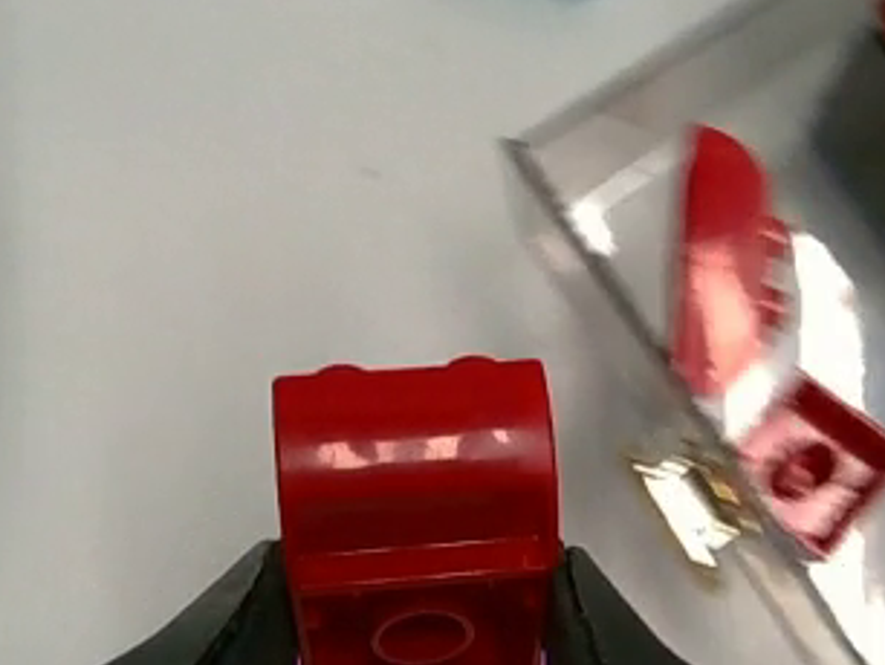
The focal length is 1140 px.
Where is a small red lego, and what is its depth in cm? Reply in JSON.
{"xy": [417, 472], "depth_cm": 12.8}
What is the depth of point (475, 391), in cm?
13.1
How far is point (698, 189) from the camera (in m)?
0.252
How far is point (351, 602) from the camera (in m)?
0.138
